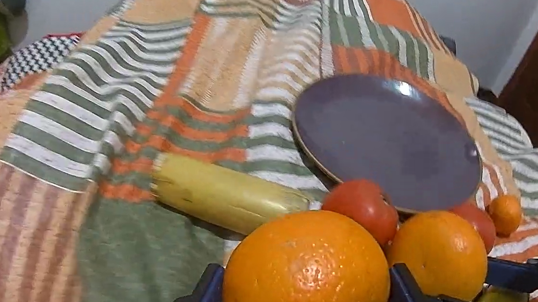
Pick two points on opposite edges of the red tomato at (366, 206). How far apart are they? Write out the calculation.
Real span ≈ 4.5 cm
Opposite edges: (334, 187), (397, 225)
Span in the image = √((397 − 334)² + (225 − 187)²) = 74 px
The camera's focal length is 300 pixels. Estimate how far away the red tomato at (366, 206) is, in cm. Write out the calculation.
Depth = focal length × real span ÷ span in the image = 300 × 4.5 ÷ 74 = 18.2 cm
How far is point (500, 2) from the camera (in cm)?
127.0
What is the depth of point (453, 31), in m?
1.438
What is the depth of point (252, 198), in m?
0.175
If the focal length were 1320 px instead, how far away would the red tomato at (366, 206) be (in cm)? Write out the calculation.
Depth = focal length × real span ÷ span in the image = 1320 × 4.5 ÷ 74 = 80.3 cm
